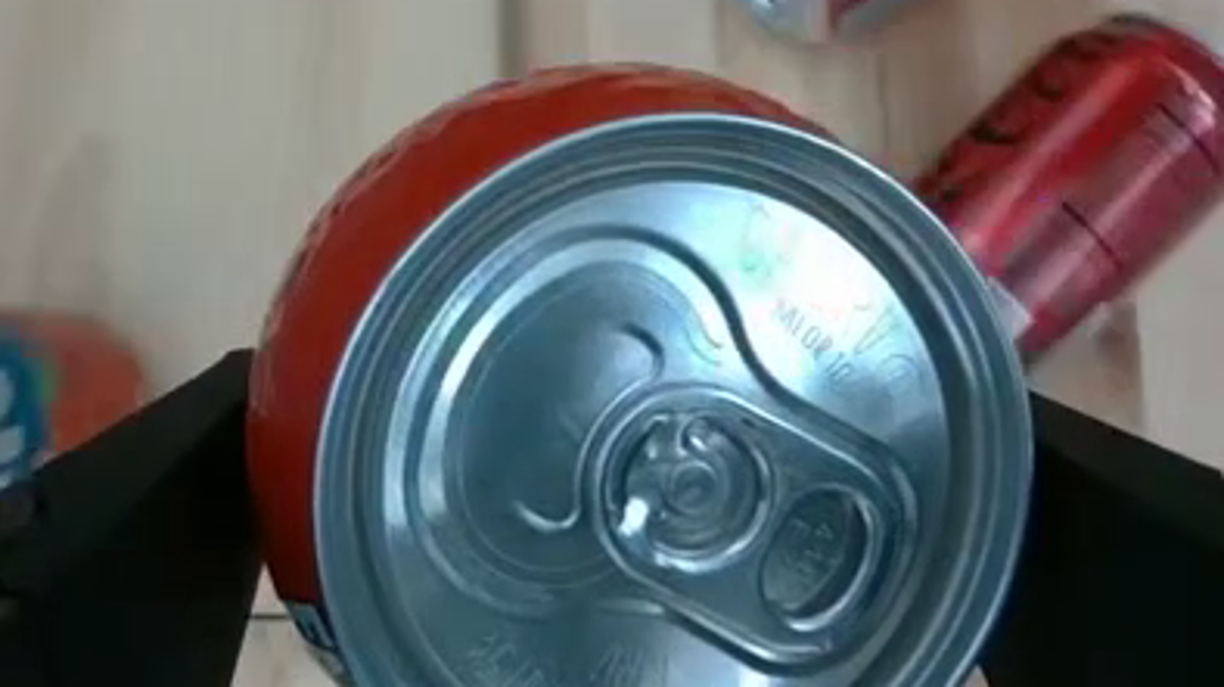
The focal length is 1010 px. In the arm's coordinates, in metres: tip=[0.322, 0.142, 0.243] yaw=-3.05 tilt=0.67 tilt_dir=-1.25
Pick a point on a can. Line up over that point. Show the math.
Can: pixel (638, 402)
Where the gripper would land: (592, 399)
Error right in the picture ≈ 0.007 m
Error up in the picture ≈ -0.004 m
Picture right, in the arm's axes = (cos(yaw), sin(yaw)) = (cos(-3.05), sin(-3.05)) = (-0.996, -0.091)
Picture up, in the arm's axes = (-sin(yaw), cos(yaw)) = (0.091, -0.996)
Move = error right × picture right + error up × picture up = 0.007 × (-0.996, -0.091) + (-0.004) × (0.091, -0.996) = (-0.007, 0.003) m
New position = tip + move = (0.322, 0.142) + (-0.007, 0.003) = (0.315, 0.145) m
Distance to move = √((-0.007)² + 0.003²) = 0.008 m
Lined up before moving (within 0.02 m)? 0.008 < 0.02, so yes
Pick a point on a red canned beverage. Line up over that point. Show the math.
Red canned beverage: pixel (1082, 178)
Where the gripper would land: (592, 399)
Error right in the picture ≈ 0.117 m
Error up in the picture ≈ 0.077 m
Picture right, in the arm's axes = (cos(yaw), sin(yaw)) = (cos(-3.05), sin(-3.05)) = (-0.996, -0.091)
Picture up, in the arm's axes = (-sin(yaw), cos(yaw)) = (0.091, -0.996)
Move = error right × picture right + error up × picture up = 0.117 × (-0.996, -0.091) + 0.077 × (0.091, -0.996) = (-0.110, -0.087) m
New position = tip + move = (0.322, 0.142) + (-0.110, -0.087) = (0.212, 0.055) m
Distance to move = √((-0.110)² + (-0.087)²) = 0.140 m
Lined up before moving (within 0.02 m)? 0.140 ≥ 0.02, so no
